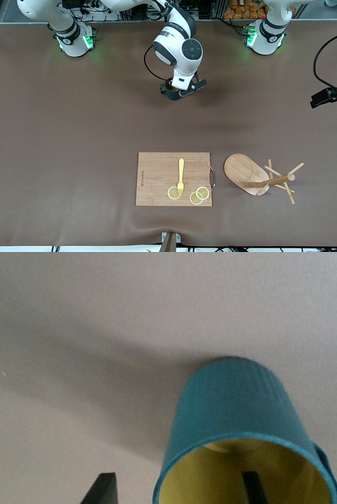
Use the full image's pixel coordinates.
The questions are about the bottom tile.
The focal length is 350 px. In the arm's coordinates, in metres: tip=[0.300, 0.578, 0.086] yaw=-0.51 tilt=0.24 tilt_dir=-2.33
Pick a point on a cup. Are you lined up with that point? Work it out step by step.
Cup: at (236, 403)
Where the gripper would land: (194, 397)
Error right in the picture ≈ 0.027 m
Error up in the picture ≈ 0.032 m
Picture right, in the arm's axes = (cos(yaw), sin(yaw)) = (cos(-0.51), sin(-0.51)) = (0.873, -0.488)
Picture up, in the arm's axes = (-sin(yaw), cos(yaw)) = (0.488, 0.873)
Move = error right × picture right + error up × picture up = 0.027 × (0.873, -0.488) + 0.032 × (0.488, 0.873) = (0.039, 0.015) m
New position = tip + move = (0.300, 0.578) + (0.039, 0.015) = (0.339, 0.593) m
Length of the move = √(0.039² + 0.015²) = 0.042 m
Lined up (within 0.02 m)? 0.042 ≥ 0.02, so no
